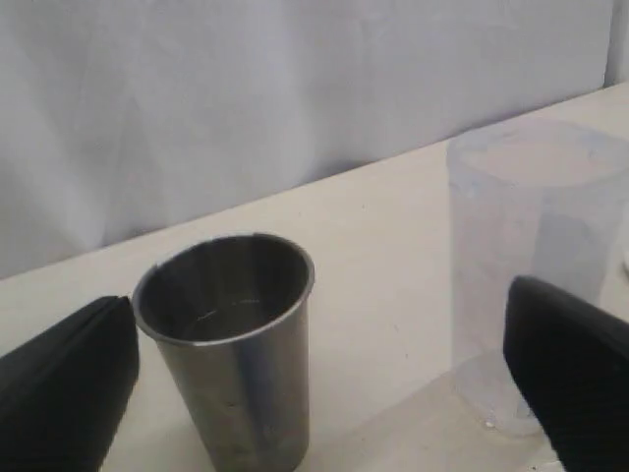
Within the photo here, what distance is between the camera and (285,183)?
59.1 centimetres

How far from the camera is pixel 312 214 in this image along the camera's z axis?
51.6cm

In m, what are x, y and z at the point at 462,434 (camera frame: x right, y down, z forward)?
(0.086, 0.126, 0.279)

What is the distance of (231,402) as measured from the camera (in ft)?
0.74

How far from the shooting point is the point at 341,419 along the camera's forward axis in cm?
29.6

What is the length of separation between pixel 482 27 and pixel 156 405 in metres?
0.59

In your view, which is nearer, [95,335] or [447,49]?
[95,335]

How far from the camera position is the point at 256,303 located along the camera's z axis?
10.67 inches

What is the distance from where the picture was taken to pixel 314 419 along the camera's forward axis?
11.75 inches

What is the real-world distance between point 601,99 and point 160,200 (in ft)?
2.14

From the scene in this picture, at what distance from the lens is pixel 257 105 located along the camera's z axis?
1.763ft

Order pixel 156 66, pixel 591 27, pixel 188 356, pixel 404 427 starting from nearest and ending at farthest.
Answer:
1. pixel 188 356
2. pixel 404 427
3. pixel 156 66
4. pixel 591 27

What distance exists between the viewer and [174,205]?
0.53 m

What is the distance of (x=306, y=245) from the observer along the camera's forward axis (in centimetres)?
46.6

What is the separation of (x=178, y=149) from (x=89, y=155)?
85mm

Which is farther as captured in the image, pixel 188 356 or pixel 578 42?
pixel 578 42

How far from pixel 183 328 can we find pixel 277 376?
2.32 inches

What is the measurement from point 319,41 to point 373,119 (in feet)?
0.41

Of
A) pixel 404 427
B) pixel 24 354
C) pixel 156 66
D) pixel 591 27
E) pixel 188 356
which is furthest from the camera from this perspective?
pixel 591 27

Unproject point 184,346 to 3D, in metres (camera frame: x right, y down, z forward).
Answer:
(-0.053, 0.055, 0.201)

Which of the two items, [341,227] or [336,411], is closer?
[336,411]

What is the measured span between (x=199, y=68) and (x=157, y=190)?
0.442 feet

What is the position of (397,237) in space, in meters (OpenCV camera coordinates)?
(0.081, 0.022, 0.462)
